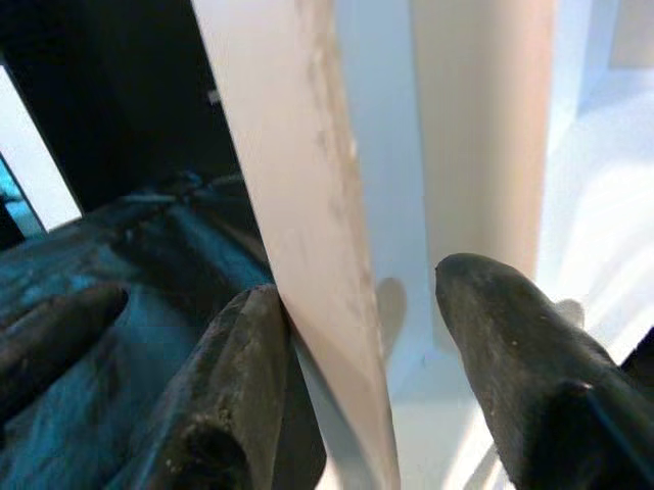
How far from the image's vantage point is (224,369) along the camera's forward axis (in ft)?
0.21

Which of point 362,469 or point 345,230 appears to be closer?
point 345,230

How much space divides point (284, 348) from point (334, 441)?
30 millimetres

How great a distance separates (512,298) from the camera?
72mm

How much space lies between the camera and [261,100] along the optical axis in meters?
0.07

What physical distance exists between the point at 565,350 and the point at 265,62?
6.2 cm

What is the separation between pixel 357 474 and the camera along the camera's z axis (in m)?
0.10

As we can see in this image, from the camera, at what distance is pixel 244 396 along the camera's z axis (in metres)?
0.07

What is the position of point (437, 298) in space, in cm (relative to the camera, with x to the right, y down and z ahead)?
(2.4, 1.3, 8.9)

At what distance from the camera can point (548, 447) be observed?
0.06 meters

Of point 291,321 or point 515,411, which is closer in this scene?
point 515,411

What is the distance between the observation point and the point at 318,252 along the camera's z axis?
0.236ft

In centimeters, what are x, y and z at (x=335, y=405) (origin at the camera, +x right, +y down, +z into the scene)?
(0.2, 3.9, 9.6)

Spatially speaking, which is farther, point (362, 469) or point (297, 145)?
point (362, 469)

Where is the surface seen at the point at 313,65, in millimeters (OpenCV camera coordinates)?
(-2, -25, 61)

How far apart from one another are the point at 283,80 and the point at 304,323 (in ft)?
0.16

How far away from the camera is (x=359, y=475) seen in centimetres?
10.3

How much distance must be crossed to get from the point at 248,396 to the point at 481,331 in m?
0.04

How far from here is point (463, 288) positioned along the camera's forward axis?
75mm

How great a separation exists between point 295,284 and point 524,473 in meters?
0.05
